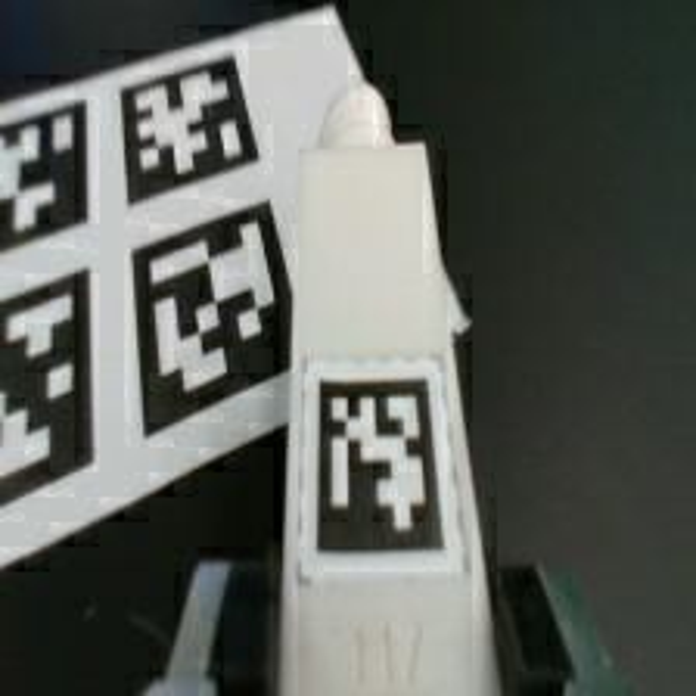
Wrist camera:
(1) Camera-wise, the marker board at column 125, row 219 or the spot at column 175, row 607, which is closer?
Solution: the spot at column 175, row 607
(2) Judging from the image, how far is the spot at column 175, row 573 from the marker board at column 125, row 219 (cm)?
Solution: 8.6 cm
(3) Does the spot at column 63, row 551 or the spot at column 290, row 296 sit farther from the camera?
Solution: the spot at column 290, row 296
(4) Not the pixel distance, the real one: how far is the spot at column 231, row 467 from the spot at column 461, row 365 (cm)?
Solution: 7.0 cm
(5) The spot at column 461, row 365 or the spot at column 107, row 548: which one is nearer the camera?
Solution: the spot at column 107, row 548
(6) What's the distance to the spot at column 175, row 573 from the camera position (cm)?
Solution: 12.2 cm
